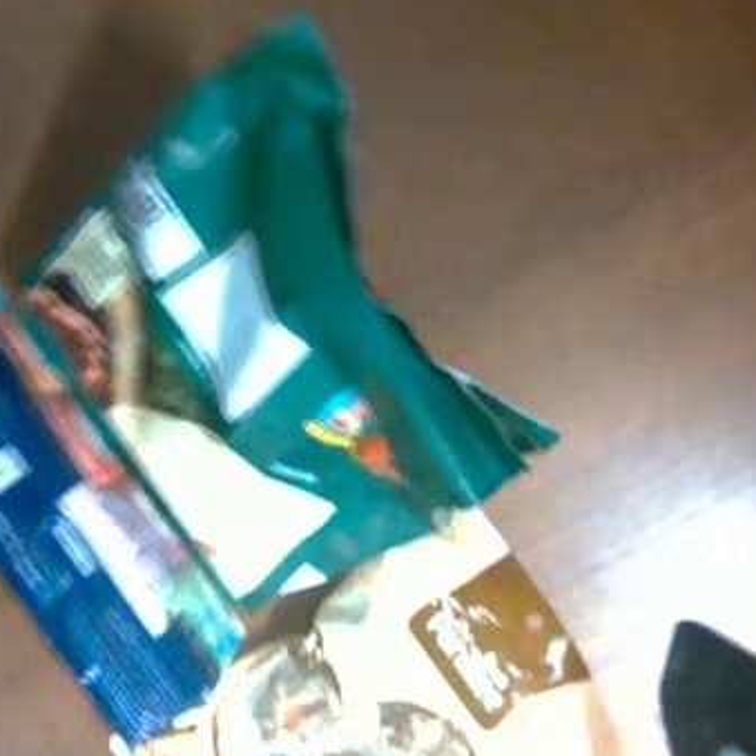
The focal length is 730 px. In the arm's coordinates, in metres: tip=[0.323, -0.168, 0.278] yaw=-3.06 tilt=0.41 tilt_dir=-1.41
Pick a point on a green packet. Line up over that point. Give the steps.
Green packet: at (315, 444)
Going straight down, the gripper lands at: (337, 464)
Gap right in the image ≈ -0.008 m
Gap up in the image ≈ 0.009 m
Image right, in the arm's axes = (cos(yaw), sin(yaw)) = (cos(-3.06), sin(-3.06)) = (-0.997, -0.082)
Image up, in the arm's axes = (-sin(yaw), cos(yaw)) = (0.082, -0.997)
Move = gap right · image right + gap up · image up = -0.008 · (-0.997, -0.082) + 0.009 · (0.082, -0.997) = (0.009, -0.008) m
Goal = tip + move = (0.323, -0.168) + (0.009, -0.008) = (0.332, -0.176) m
Distance to move = √(0.009² + (-0.008)²) = 0.012 m
Lined up before moving (within 0.02 m)? 0.012 < 0.02, so yes
